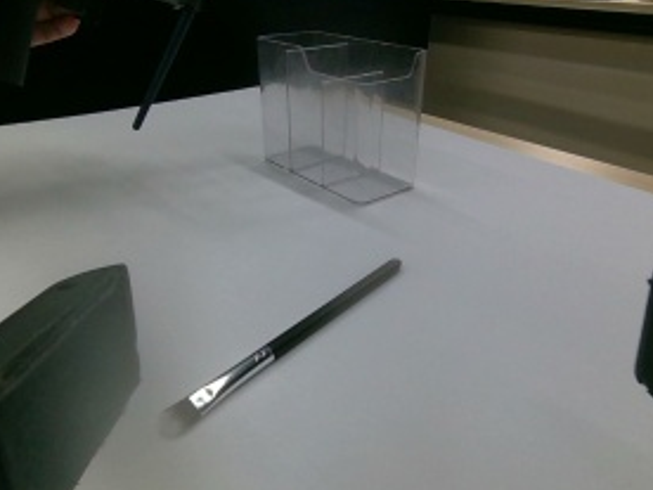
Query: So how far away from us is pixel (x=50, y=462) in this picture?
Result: Around 6.3 centimetres
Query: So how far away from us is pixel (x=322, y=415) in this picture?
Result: Around 19.7 centimetres
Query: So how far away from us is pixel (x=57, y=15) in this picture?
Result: Around 35.7 centimetres
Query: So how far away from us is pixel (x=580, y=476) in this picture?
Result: Around 17.1 centimetres
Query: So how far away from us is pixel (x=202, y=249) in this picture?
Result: Around 31.0 centimetres
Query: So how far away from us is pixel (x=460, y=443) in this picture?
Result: Around 18.5 centimetres
